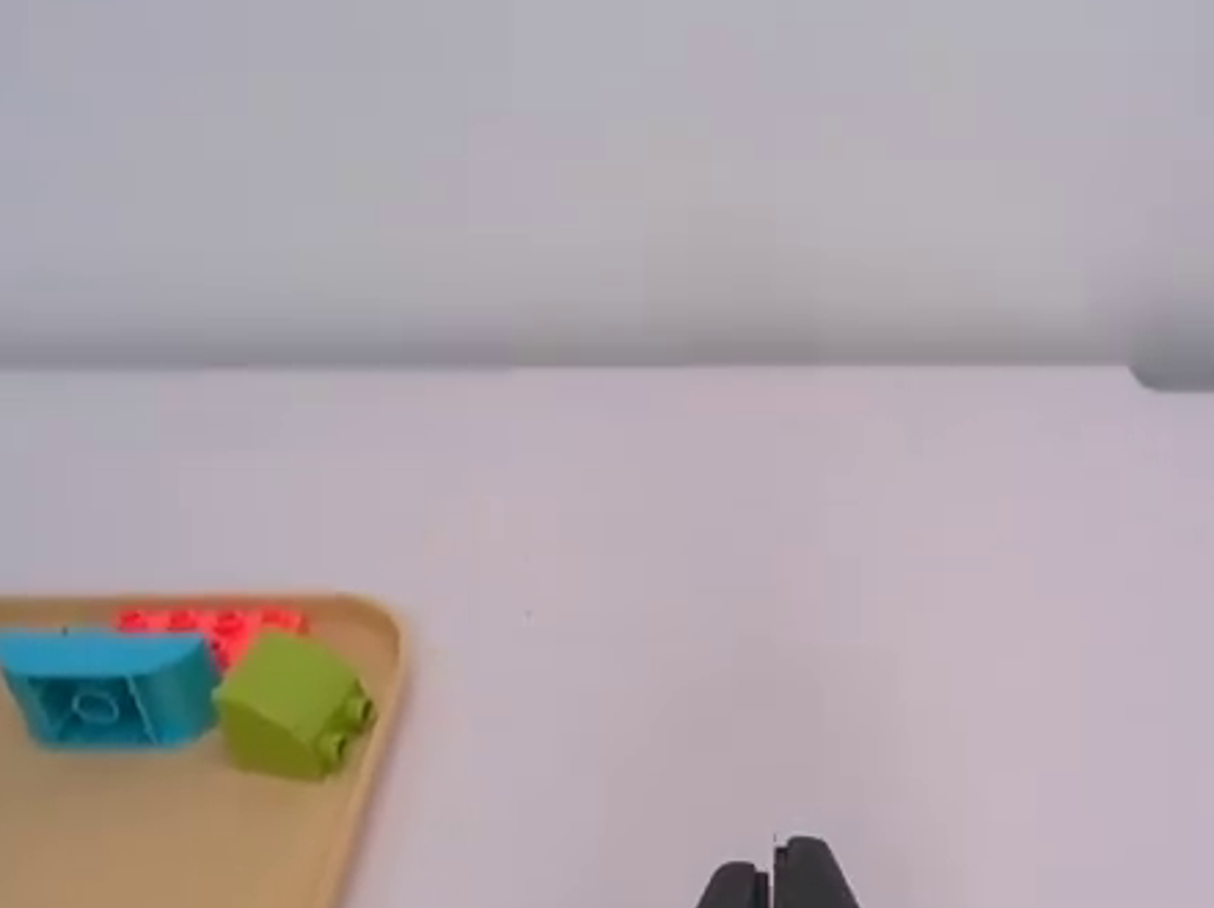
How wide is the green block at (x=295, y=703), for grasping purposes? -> 0.041 m
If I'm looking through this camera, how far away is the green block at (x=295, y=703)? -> 0.322 m
